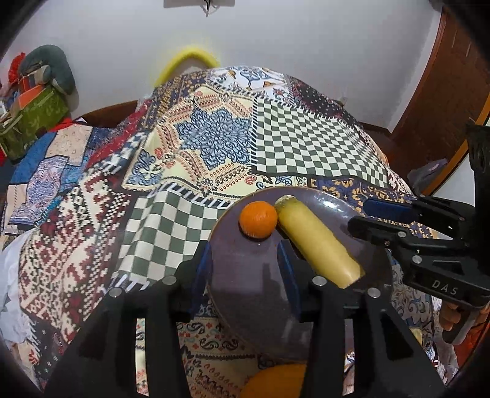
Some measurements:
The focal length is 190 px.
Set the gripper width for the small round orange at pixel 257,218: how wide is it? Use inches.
~1.4 inches

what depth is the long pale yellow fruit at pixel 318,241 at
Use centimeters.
~16.0 centimeters

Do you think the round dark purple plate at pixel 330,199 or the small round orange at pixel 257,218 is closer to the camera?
the small round orange

